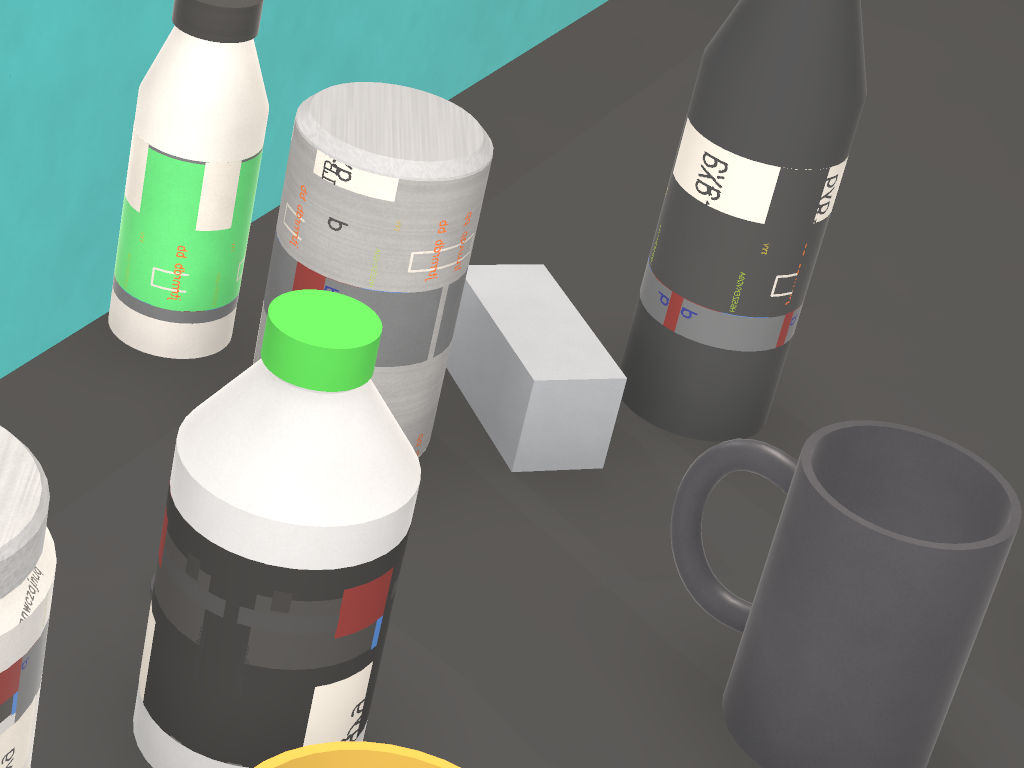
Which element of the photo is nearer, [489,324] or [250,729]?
[250,729]

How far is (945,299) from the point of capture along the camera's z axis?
1007mm

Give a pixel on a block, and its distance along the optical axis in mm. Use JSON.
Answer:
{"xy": [534, 370], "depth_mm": 801}

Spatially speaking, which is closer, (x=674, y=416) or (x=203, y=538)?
(x=203, y=538)

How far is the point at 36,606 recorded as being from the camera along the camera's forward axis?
52.0cm

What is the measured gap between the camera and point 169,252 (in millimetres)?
811

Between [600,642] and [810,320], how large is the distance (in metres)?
0.268

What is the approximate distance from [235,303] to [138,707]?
0.227m

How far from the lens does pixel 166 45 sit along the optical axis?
0.791m

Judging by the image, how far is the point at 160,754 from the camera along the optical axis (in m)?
0.640

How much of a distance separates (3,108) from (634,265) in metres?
0.391

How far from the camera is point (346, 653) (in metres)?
0.620

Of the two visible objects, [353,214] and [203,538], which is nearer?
[203,538]

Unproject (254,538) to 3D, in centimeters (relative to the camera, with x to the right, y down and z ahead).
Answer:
(-6.6, 4.0, 59.2)

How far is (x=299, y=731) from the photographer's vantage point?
0.627 m

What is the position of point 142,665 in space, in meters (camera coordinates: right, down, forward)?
(-0.104, 0.079, 0.647)

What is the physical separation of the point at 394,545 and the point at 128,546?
149mm

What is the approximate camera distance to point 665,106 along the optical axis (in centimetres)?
112.8
